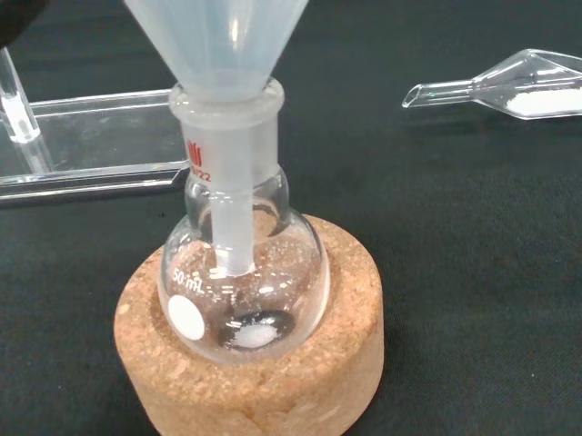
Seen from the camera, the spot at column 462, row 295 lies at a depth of 194 millimeters.
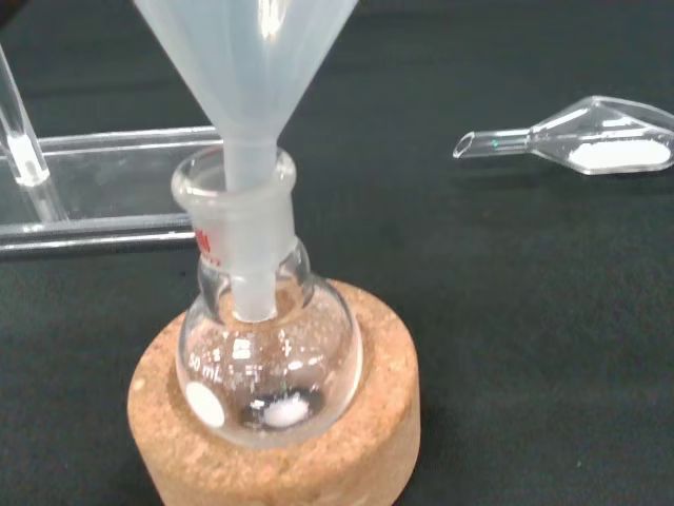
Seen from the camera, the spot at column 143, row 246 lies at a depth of 282 millimeters.
